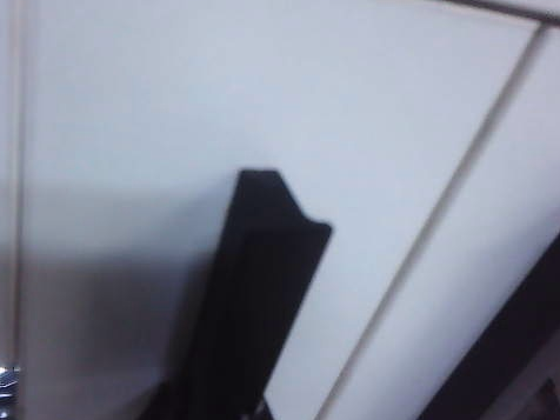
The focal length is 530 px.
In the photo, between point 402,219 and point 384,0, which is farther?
point 402,219

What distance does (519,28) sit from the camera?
0.246ft

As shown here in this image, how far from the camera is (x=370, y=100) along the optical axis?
0.073m

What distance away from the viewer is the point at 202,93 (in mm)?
63

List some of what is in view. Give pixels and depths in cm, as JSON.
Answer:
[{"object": "handle", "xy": [241, 318], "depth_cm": 7.2}]

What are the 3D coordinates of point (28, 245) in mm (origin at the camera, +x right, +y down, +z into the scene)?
(-33, 5, 69)

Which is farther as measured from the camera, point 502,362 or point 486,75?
point 502,362

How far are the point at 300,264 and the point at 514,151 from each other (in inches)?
1.77

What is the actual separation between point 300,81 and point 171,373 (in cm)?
5.7

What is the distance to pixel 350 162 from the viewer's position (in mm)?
80

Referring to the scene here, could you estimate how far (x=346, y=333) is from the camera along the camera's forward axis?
11.0 centimetres

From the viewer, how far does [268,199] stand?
6.9 centimetres

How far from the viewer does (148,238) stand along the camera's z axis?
7.4 cm

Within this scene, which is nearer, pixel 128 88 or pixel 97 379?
pixel 128 88

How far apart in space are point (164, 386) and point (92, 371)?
1.4 centimetres

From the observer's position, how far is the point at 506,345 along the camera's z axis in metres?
0.118

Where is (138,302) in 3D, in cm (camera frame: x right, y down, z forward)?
(-2.1, 1.4, 8.1)
